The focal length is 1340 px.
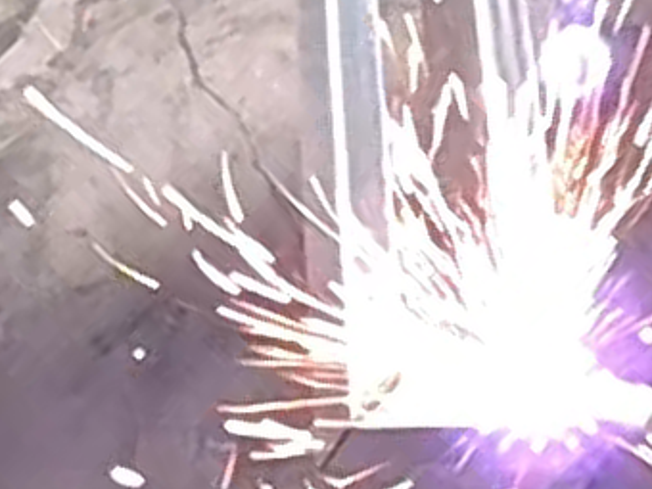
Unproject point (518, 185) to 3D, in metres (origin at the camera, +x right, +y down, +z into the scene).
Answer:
(0.069, -0.022, 0.490)

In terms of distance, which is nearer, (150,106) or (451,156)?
(451,156)

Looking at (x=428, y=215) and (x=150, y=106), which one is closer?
(x=428, y=215)

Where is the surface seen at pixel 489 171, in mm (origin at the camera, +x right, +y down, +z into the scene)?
(60, -27, 495)

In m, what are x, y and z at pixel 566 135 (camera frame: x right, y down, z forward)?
(0.088, -0.040, 0.500)

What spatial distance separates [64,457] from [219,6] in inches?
19.54

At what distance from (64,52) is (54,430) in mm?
394

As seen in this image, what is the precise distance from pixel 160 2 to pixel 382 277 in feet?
3.25

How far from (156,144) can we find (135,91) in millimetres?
64

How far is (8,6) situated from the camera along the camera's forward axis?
4.551ft

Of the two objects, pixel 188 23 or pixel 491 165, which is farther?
pixel 188 23

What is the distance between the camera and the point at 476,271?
18.67 inches

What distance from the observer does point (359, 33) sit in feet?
1.67

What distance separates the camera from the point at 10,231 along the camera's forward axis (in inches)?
51.88

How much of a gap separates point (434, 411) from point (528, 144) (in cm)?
10.7

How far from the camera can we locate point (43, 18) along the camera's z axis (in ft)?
4.56

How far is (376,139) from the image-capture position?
1.630 feet

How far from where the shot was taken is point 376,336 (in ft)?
1.54

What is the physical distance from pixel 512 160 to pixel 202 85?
3.054 ft

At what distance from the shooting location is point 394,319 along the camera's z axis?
0.47 metres

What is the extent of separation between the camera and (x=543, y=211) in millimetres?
481
